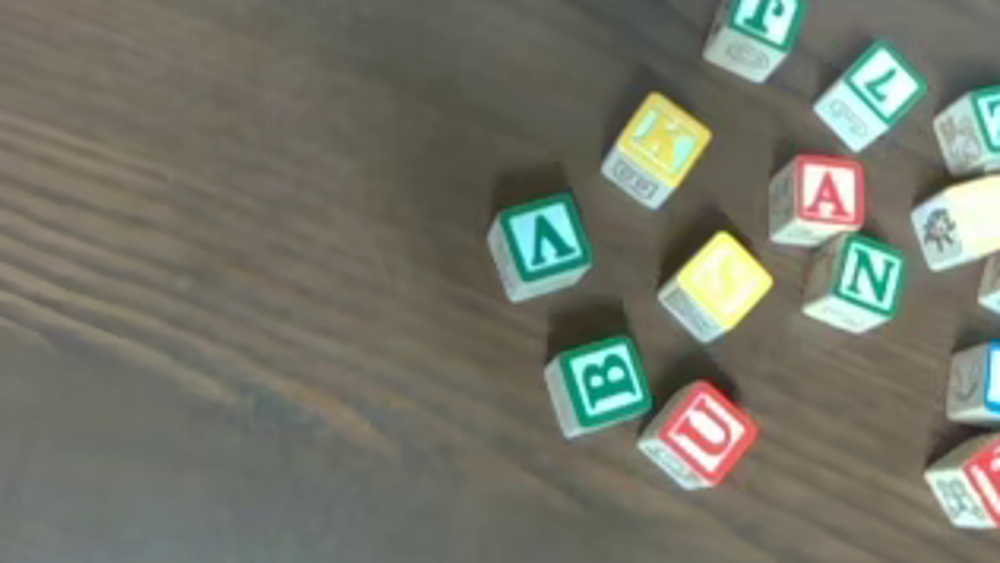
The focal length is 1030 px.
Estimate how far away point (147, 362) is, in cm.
38.6
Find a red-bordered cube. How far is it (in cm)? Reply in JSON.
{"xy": [694, 441], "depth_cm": 39.4}
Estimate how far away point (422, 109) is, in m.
0.427
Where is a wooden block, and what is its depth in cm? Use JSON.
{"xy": [659, 143], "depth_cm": 41.4}
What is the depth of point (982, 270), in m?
0.469
